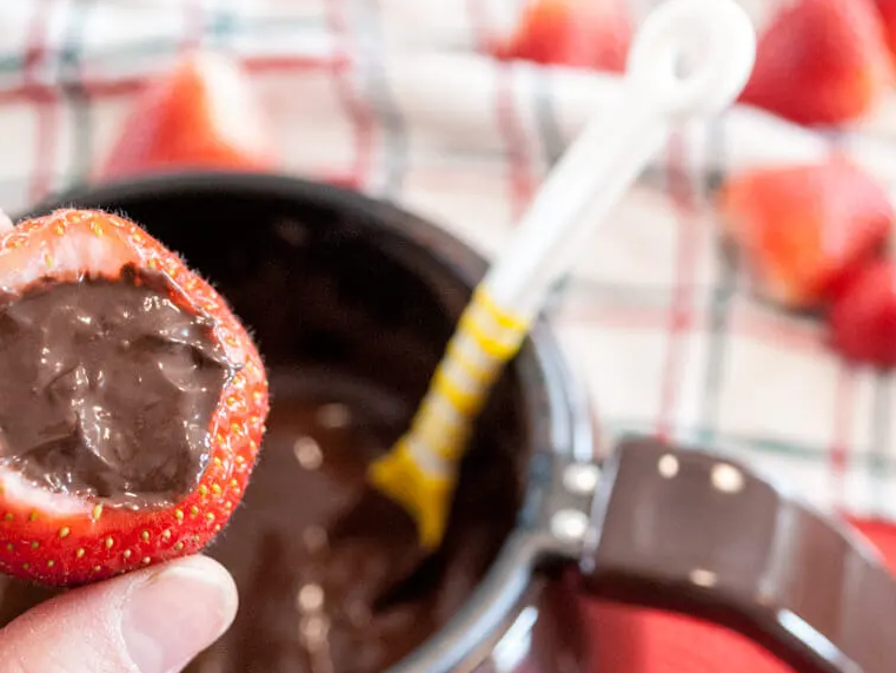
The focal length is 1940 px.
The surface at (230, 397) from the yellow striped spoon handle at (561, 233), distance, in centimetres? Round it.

approx 7 centimetres

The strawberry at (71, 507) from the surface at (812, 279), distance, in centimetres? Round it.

approx 22 centimetres

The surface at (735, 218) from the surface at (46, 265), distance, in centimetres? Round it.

approx 22 centimetres

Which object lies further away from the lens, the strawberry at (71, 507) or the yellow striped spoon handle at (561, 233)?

The yellow striped spoon handle.

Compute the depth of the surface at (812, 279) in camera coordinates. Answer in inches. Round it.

Close to 16 inches.

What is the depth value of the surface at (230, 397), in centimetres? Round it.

It's 25 centimetres away.

